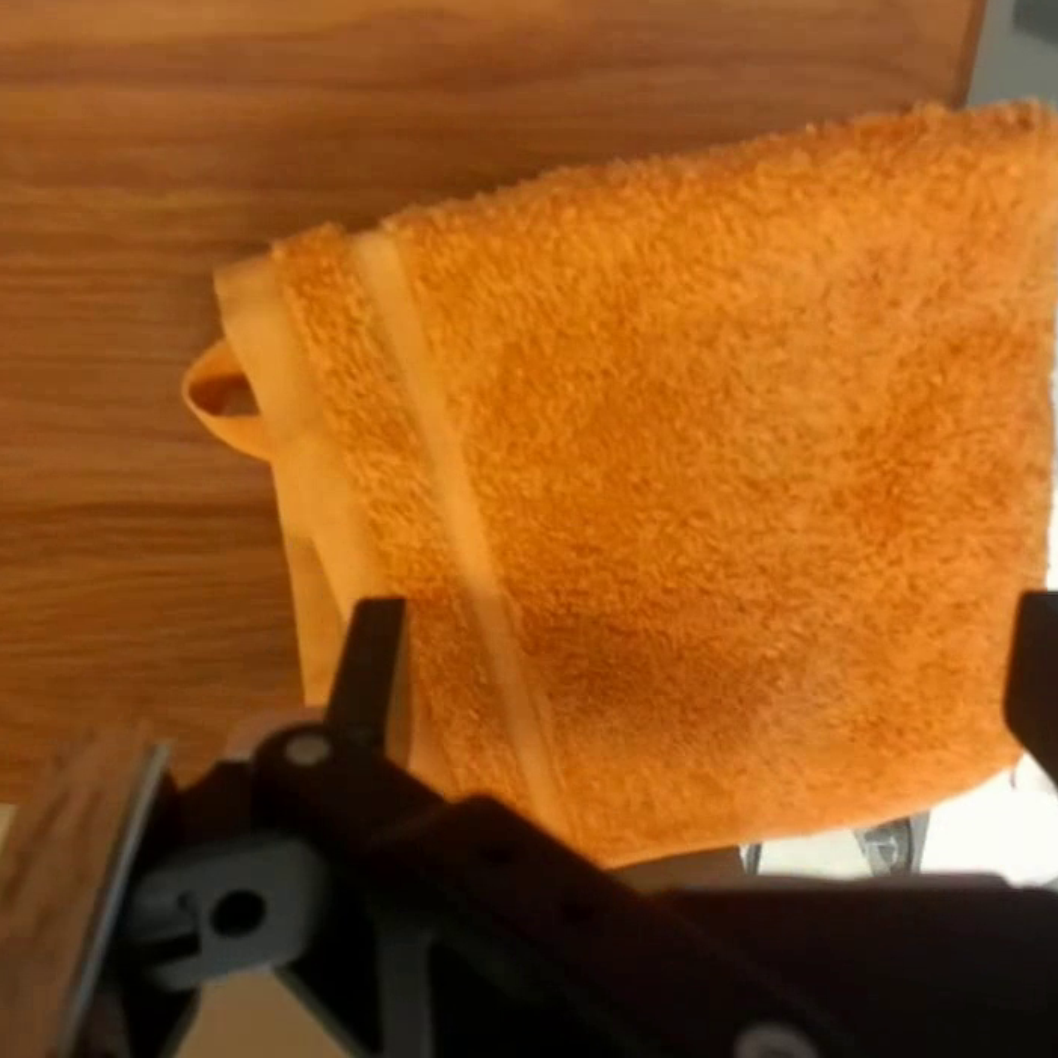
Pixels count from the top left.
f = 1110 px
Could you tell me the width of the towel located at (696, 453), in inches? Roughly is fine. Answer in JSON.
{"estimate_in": 7}

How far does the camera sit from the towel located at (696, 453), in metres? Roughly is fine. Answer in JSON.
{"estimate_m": 0.25}

